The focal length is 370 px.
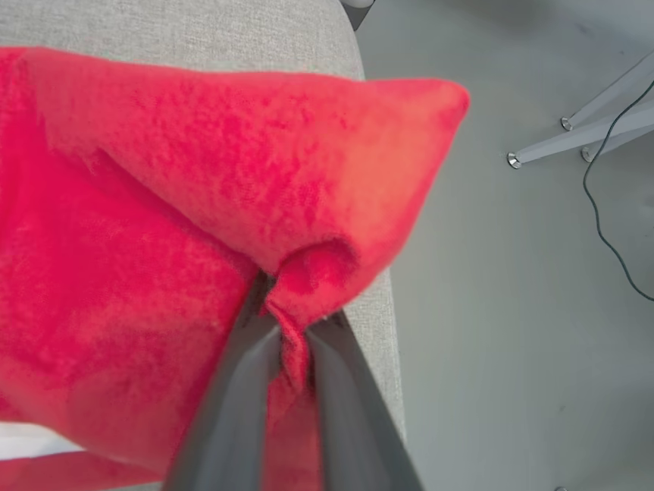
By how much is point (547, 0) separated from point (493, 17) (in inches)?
14.41

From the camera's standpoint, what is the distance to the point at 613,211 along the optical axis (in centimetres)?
118.7

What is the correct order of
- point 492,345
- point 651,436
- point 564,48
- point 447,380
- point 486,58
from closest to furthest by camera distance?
point 447,380
point 492,345
point 651,436
point 486,58
point 564,48

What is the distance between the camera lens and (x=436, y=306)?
33.23 inches

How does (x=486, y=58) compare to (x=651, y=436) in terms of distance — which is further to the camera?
(x=486, y=58)

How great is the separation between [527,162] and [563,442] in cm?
77.7

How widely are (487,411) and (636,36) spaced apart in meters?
1.766

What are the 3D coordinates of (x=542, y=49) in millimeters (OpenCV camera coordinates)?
(739, -674, 1342)

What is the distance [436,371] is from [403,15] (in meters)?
0.975

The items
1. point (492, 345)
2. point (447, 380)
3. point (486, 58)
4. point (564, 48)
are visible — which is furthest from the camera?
point (564, 48)

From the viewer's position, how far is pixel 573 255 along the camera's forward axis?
1.132 meters

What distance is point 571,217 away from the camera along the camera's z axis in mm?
1147

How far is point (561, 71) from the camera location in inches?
53.29

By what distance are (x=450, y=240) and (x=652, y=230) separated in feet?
2.560

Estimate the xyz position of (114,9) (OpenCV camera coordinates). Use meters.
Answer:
(-0.120, -0.134, 0.191)

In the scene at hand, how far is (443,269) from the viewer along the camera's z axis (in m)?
0.882

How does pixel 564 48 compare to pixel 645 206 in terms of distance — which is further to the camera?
pixel 564 48

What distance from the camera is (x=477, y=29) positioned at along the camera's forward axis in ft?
3.949

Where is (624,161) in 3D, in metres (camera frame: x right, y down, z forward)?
(0.934, -0.267, 1.268)

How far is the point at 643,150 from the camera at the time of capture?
51.81 inches

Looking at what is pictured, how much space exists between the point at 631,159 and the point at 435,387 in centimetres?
105.7

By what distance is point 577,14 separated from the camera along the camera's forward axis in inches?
59.24

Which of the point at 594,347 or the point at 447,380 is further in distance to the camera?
the point at 594,347
